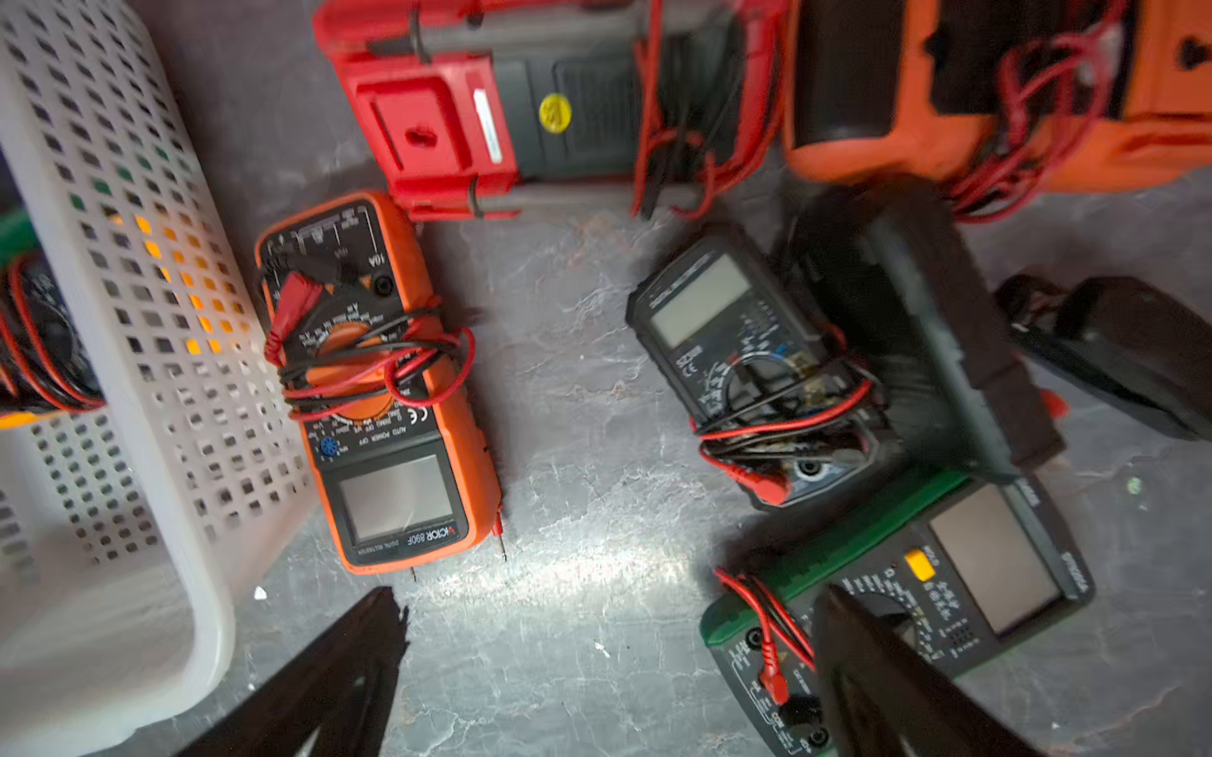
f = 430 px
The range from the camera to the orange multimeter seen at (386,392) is 19.7 centimeters.
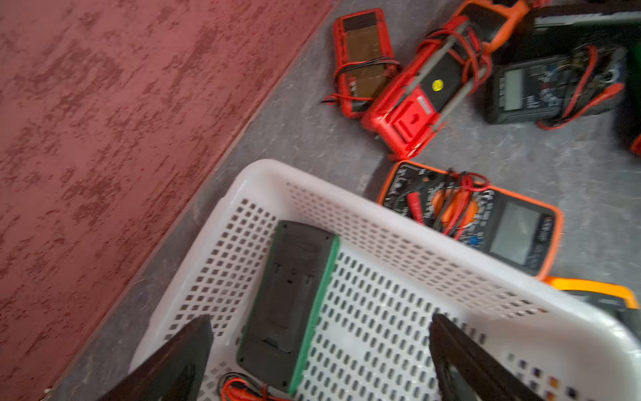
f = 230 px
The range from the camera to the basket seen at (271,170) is 24.8 centimeters.
